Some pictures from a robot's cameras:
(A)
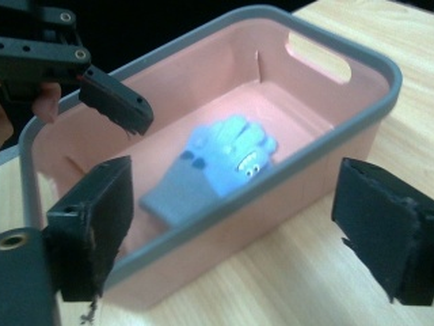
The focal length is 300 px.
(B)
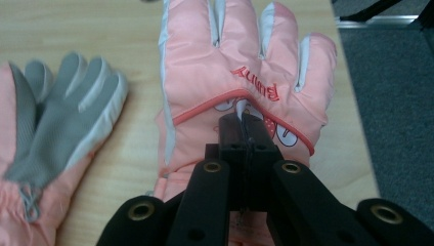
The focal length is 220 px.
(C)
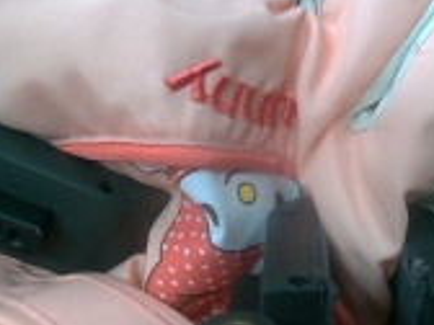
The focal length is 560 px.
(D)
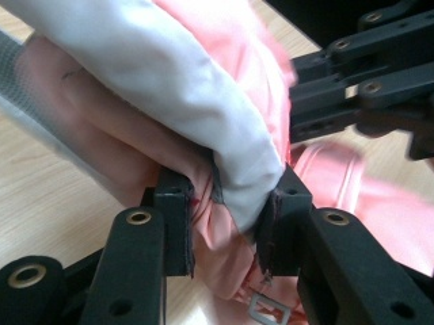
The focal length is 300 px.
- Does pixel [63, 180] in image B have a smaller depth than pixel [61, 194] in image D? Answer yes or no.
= yes
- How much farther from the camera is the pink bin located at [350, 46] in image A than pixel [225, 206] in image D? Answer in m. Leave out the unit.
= 0.138
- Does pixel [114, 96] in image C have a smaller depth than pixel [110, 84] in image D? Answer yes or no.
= no
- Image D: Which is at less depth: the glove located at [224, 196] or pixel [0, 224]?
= glove located at [224, 196]
